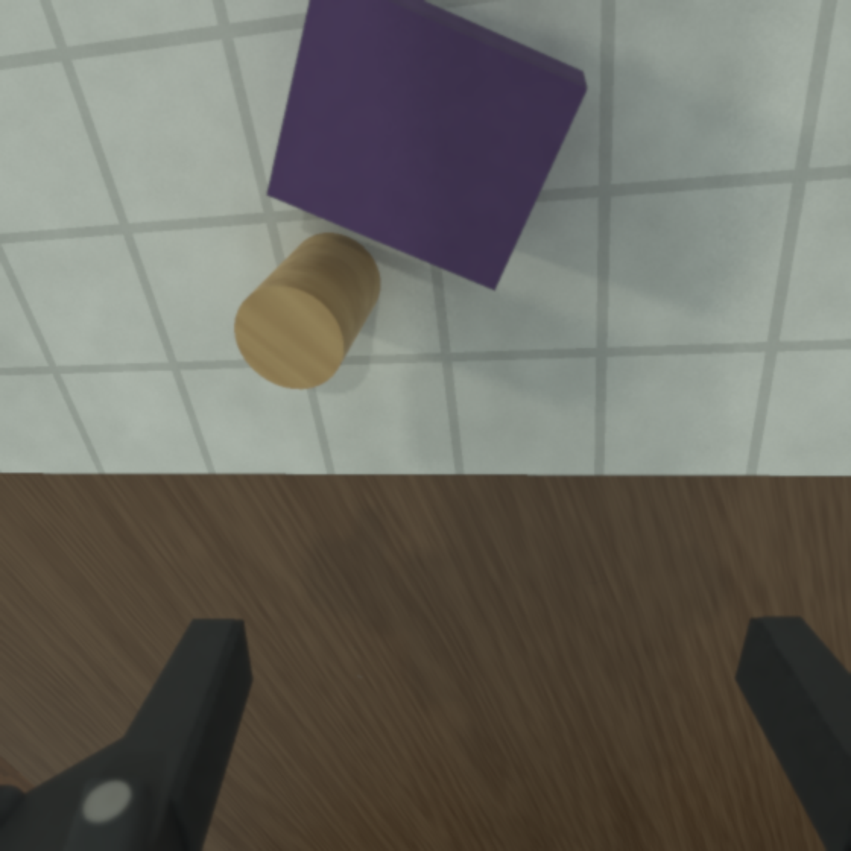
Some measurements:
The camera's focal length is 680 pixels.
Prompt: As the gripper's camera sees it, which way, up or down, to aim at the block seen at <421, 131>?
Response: up

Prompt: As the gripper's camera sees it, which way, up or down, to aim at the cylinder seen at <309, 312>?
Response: up

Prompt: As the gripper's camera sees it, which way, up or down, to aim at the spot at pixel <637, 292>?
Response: up

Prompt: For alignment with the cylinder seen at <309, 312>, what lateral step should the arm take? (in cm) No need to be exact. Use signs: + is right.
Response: -4

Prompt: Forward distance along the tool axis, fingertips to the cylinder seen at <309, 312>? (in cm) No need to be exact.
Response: 9

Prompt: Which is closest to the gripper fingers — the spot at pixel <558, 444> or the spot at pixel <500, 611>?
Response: spot at pixel <558, 444>

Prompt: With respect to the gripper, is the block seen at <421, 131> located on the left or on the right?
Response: left

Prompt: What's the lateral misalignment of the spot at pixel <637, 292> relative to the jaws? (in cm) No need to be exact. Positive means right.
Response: 5

